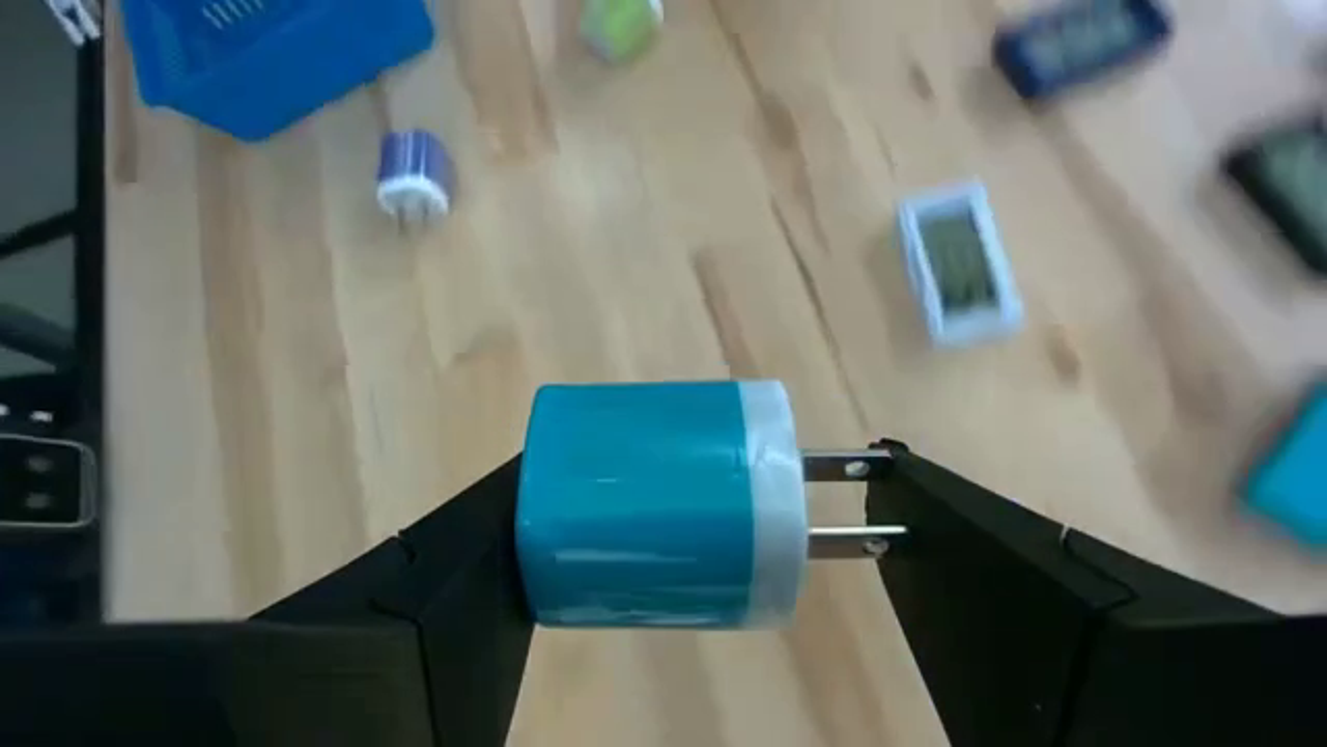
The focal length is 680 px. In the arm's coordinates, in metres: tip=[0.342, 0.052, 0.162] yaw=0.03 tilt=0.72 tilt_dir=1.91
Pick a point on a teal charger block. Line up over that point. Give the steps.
Teal charger block: at (662, 501)
Going straight down, the gripper lands at: (725, 484)
Offset right in the picture: about -0.002 m
Offset up in the picture: about -0.007 m
Picture right, in the arm's axes = (cos(yaw), sin(yaw)) = (cos(0.03), sin(0.03)) = (1.000, 0.030)
Picture up, in the arm's axes = (-sin(yaw), cos(yaw)) = (-0.030, 1.000)
Move = offset right * picture right + offset up * picture up = -0.002 * (1.000, 0.030) + (-0.007) * (-0.030, 1.000) = (-0.002, -0.007) m
Goal = tip + move = (0.342, 0.052) + (-0.002, -0.007) = (0.340, 0.045) m
Distance to move = sqrt((-0.002)^2 + (-0.007)^2) = 0.007 m
Lined up to begin with (within 0.02 m)? 0.007 < 0.02, so yes
